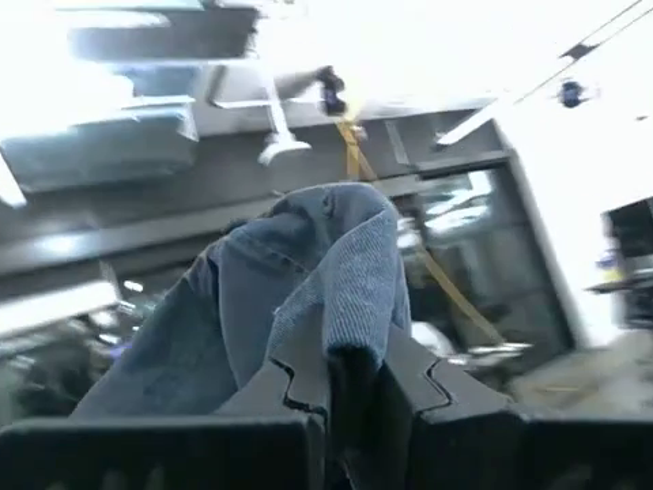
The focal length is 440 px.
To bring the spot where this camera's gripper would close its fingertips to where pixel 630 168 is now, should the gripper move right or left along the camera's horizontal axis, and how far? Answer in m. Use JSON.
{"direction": "right", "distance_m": 2.591}

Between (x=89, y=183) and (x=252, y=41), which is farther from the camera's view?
(x=89, y=183)

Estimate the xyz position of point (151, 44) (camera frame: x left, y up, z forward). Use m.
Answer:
(0.879, 1.008, 2.168)

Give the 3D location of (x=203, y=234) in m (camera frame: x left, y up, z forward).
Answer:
(1.074, 0.089, 3.801)

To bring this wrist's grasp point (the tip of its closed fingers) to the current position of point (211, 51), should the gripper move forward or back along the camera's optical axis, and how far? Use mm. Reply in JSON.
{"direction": "forward", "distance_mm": 2258}

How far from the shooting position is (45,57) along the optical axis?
202.3cm

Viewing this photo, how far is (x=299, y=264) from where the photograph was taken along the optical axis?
0.16 m

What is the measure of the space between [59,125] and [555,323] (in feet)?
16.96

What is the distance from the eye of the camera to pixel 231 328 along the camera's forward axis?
163mm

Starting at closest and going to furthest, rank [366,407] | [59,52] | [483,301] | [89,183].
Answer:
1. [366,407]
2. [59,52]
3. [89,183]
4. [483,301]

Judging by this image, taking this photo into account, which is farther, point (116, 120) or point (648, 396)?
point (648, 396)

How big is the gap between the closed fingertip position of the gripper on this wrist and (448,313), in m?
4.77

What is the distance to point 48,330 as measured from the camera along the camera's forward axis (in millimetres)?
3250

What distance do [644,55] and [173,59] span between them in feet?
11.58

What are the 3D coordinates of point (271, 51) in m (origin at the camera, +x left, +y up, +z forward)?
(0.409, 1.425, 3.229)

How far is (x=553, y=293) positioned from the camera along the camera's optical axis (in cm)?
515.4

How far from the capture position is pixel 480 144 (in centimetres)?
532.6

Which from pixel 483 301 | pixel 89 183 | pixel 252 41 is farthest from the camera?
pixel 483 301

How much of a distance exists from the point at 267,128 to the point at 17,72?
2430 millimetres

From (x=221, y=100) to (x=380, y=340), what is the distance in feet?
12.70

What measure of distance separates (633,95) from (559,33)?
0.83m

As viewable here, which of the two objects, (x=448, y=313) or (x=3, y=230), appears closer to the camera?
(x=3, y=230)

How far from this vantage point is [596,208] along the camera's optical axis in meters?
4.39

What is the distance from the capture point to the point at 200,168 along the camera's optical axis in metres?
3.90

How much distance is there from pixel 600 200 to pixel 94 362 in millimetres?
4724

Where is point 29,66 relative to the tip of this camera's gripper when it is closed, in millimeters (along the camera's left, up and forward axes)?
(1435, 879, 1927)

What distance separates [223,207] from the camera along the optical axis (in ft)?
12.84
